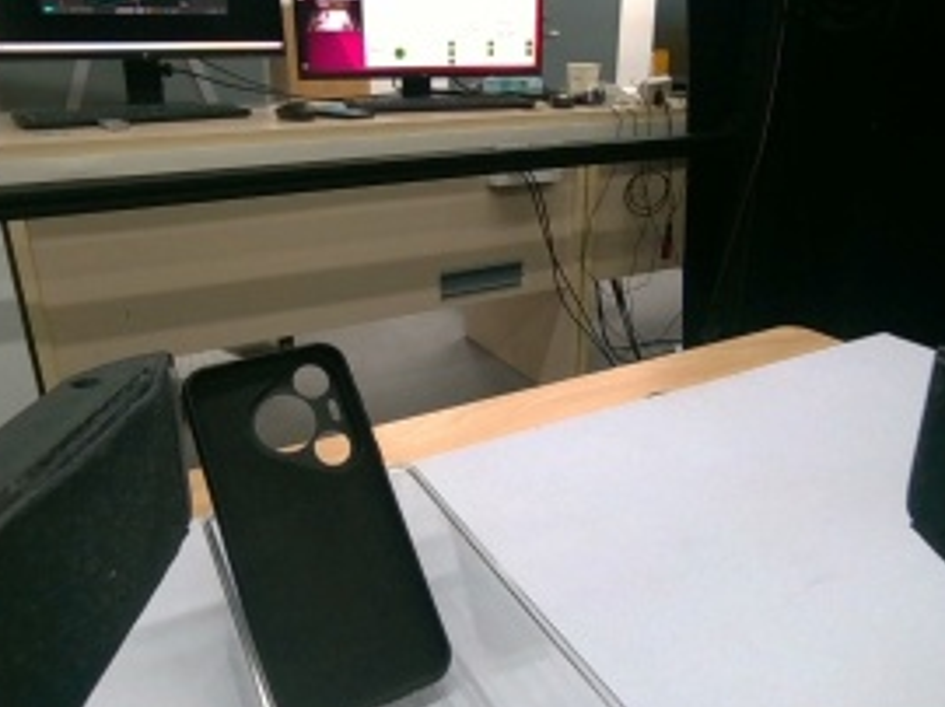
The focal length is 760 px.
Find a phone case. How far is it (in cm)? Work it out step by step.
Location: (323, 544)
Endpoints: (227, 565), (395, 506)
Size in pixels = sqrt((395 - 227)^2 + (565 - 506)^2) = 178 px
True size ≈ 7.8 cm
Depth = focal length * true size / size in pixels = 760 * 7.8 / 178 = 33.3 cm
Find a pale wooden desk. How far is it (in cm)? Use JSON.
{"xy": [302, 246], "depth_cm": 150.2}
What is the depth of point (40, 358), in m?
1.34
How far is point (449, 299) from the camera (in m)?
1.70
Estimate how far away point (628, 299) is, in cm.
212.7
